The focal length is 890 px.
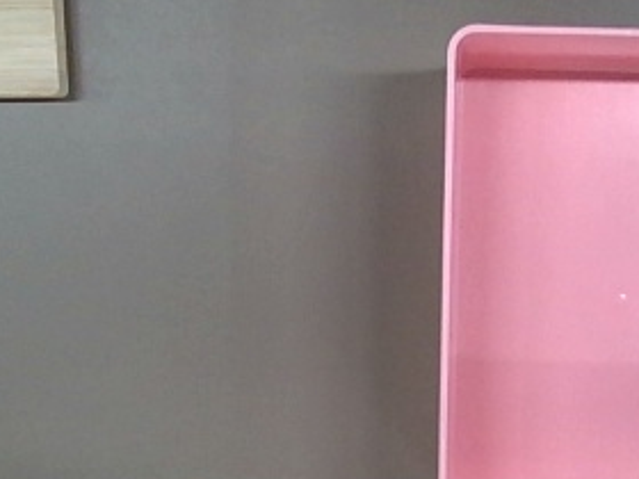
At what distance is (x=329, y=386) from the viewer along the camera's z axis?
60.1 cm

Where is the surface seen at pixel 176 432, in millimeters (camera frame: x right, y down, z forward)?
(-97, 133, 616)

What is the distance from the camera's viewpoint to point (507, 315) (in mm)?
583

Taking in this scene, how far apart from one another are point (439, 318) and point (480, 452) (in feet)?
0.324

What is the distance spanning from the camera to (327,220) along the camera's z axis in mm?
593

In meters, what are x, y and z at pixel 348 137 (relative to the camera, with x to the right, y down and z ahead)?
(0.020, -0.065, 0.587)

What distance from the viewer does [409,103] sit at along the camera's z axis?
581mm

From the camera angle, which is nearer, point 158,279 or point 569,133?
point 569,133

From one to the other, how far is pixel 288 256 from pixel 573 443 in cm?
23.3

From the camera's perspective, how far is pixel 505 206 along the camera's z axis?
0.578 m

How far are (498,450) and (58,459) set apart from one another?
12.02 inches

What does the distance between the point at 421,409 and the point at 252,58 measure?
10.10 inches

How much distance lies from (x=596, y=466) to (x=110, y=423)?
13.28 inches

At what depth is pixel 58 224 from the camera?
0.614 meters

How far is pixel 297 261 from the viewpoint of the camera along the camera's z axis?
597mm

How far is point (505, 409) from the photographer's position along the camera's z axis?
588 mm

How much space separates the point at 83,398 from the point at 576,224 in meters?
0.354

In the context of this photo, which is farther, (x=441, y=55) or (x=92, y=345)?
(x=92, y=345)

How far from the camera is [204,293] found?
23.85 inches

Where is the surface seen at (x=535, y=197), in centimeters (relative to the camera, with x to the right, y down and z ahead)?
(14.2, -2.8, 57.5)
